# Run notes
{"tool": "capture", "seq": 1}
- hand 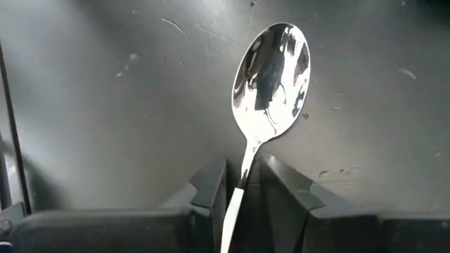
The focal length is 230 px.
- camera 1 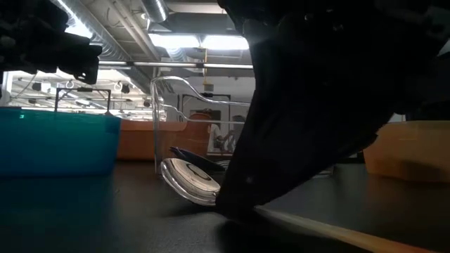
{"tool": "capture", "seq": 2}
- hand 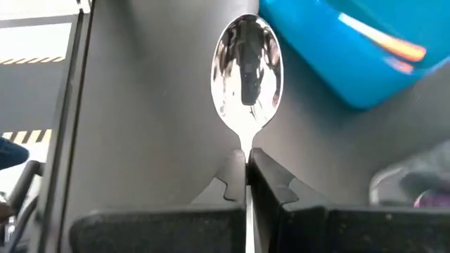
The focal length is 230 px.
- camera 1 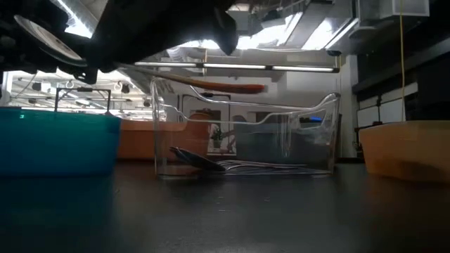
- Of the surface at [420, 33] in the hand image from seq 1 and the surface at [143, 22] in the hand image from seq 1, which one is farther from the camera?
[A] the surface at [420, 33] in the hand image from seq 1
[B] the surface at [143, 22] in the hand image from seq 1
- [B] the surface at [143, 22] in the hand image from seq 1
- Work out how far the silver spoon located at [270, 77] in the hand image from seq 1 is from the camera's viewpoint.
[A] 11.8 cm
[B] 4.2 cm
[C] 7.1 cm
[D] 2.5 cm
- [A] 11.8 cm
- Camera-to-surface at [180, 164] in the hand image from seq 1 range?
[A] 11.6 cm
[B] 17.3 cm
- [A] 11.6 cm
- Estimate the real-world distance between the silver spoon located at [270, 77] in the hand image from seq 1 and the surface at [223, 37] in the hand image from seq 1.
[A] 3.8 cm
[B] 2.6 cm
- [A] 3.8 cm
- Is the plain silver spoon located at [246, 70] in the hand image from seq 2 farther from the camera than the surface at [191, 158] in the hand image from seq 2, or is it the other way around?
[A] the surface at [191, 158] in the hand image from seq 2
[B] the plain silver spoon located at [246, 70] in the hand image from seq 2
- [A] the surface at [191, 158] in the hand image from seq 2
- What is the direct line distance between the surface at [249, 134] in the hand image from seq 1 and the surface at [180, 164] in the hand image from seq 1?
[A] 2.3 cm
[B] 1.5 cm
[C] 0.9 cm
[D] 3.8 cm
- [D] 3.8 cm
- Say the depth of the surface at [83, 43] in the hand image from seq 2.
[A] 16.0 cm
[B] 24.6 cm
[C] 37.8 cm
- [B] 24.6 cm
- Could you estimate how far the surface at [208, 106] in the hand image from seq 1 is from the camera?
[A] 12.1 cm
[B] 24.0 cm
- [A] 12.1 cm
